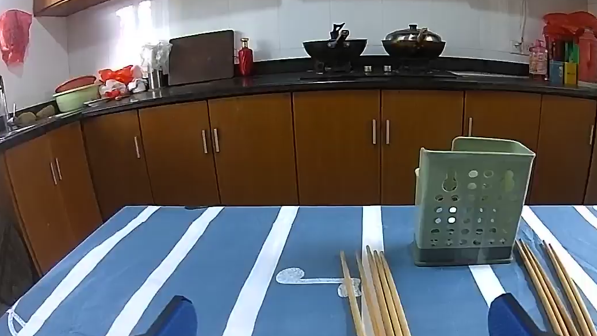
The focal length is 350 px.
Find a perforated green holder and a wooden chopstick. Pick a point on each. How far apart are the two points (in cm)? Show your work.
Perforated green holder: pixel (471, 188), depth: about 37.3 cm
Wooden chopstick: pixel (346, 274), depth: about 39.8 cm
Offset across the image: about 16.8 cm
Depth offset = 39.8 - 37.3 = 2.5 cm
Straight-line distance = sqrt(offset across the image^2 + depth offset^2) = sqrt(16.8^2 + 2.5^2) = 17.0 cm
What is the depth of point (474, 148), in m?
0.412
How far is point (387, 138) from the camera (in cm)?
153.1
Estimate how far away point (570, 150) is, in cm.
155.3
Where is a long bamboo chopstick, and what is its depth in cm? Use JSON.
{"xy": [368, 294], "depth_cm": 36.3}
